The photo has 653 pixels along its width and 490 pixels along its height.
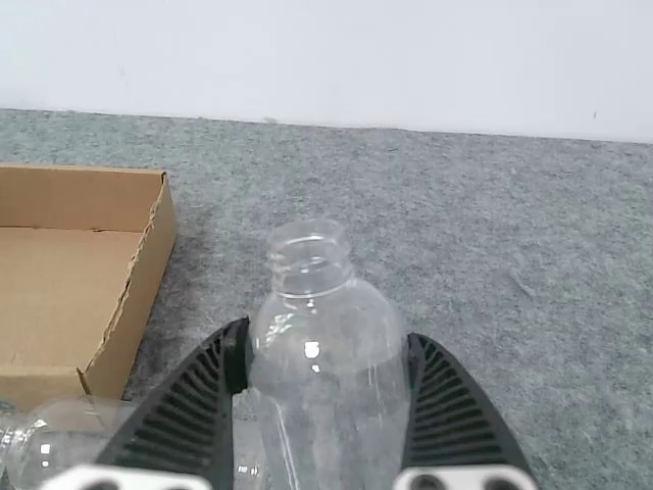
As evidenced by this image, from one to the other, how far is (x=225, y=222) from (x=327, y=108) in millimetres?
177

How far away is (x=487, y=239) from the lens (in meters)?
0.356

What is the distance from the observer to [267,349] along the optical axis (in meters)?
0.121

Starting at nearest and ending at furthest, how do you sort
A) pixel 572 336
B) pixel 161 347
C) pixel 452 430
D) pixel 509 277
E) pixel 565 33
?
pixel 452 430
pixel 161 347
pixel 572 336
pixel 509 277
pixel 565 33

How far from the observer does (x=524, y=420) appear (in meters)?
0.251

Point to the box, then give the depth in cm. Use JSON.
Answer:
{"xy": [144, 256], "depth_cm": 26.0}

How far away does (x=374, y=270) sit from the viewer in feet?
1.061

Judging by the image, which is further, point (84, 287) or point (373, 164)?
point (373, 164)

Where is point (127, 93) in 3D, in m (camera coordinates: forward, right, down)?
(0.444, -0.201, -0.146)

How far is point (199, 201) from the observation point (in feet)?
1.187

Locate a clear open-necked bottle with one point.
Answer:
[311, 267]

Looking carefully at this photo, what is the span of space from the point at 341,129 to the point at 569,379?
0.303m

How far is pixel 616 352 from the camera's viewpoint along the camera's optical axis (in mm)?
287

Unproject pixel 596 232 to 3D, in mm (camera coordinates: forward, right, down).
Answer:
(371, 209, -11)

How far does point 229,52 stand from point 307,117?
0.305ft

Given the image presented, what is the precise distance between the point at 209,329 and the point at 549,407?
0.199 m

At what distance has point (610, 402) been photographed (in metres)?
0.262

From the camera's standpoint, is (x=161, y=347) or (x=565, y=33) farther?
(x=565, y=33)

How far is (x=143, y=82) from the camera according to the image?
0.436 m
